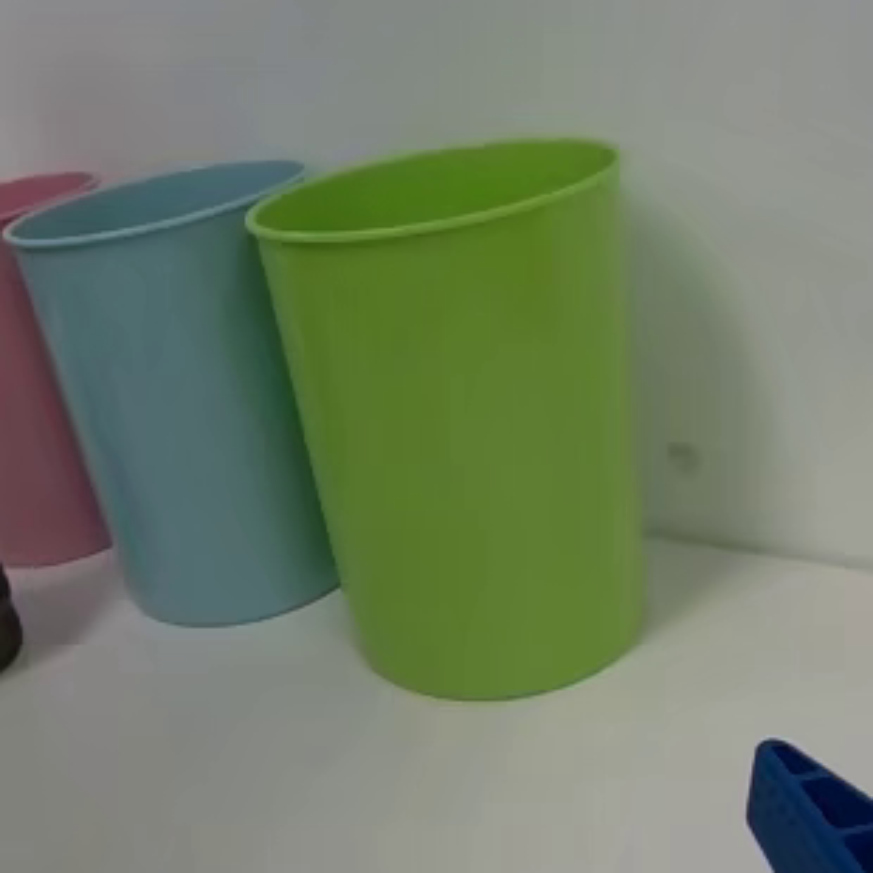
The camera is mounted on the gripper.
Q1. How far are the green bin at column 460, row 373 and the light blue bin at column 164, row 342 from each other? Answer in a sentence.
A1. Measured in 3D, the distance from the green bin at column 460, row 373 to the light blue bin at column 164, row 342 is 6.3 in.

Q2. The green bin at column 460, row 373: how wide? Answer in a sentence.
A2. Side to side, the width of the green bin at column 460, row 373 is about 5.4 in.

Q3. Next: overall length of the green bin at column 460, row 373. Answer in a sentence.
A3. The real-world length of the green bin at column 460, row 373 comes to approximately 10.5 in.

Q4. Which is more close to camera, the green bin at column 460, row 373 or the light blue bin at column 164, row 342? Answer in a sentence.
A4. Of the green bin at column 460, row 373 and the light blue bin at column 164, row 342, the lower depth value goes to the green bin.

